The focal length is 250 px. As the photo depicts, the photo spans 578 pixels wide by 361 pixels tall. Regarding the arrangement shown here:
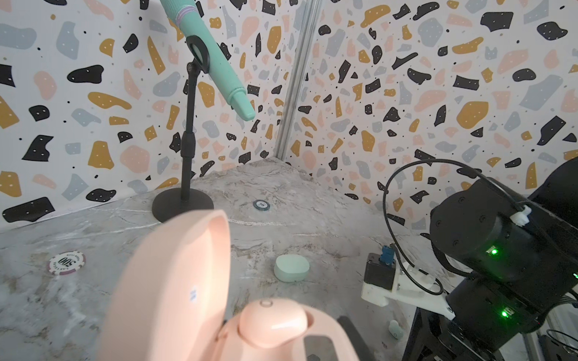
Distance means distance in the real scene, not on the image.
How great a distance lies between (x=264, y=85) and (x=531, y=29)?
607 millimetres

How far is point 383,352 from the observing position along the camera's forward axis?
33.7 cm

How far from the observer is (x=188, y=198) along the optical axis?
1.583 ft

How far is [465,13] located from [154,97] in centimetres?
70.5

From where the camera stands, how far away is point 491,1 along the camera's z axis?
0.569 m

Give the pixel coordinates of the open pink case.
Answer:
[179, 305]

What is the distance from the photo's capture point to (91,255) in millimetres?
346

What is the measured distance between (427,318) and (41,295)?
0.448 metres

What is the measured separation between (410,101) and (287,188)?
39.9 centimetres

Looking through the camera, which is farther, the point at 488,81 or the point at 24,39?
the point at 488,81

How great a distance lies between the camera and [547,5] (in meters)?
0.529

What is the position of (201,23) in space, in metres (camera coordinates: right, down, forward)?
(-0.125, -0.207, 0.356)

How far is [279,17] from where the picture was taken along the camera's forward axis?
66.4 cm

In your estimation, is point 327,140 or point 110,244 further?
point 327,140

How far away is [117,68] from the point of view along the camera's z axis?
410mm

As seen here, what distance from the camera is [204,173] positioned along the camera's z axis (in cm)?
67.0

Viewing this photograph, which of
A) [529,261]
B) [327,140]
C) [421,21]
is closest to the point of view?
[529,261]

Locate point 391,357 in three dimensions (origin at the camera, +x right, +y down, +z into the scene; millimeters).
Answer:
(142, 230, 333)
